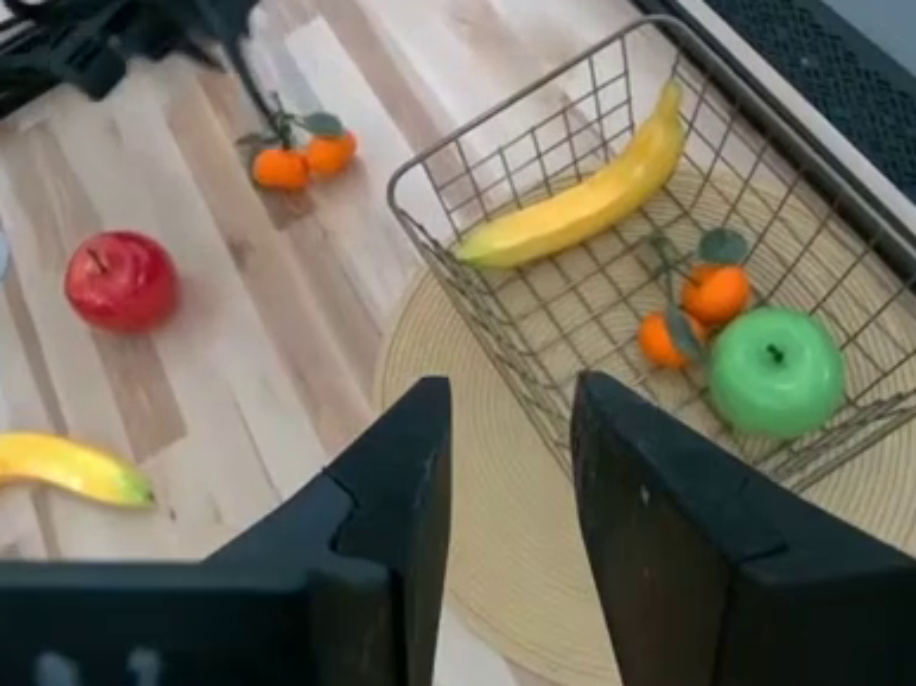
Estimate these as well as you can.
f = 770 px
> How much is the width of the red apple at [122, 271] in mm?
~82 millimeters
> Please determine how far apart the green apple at [774, 357] and the banana at [532, 233] are. [mm]
~181 millimeters
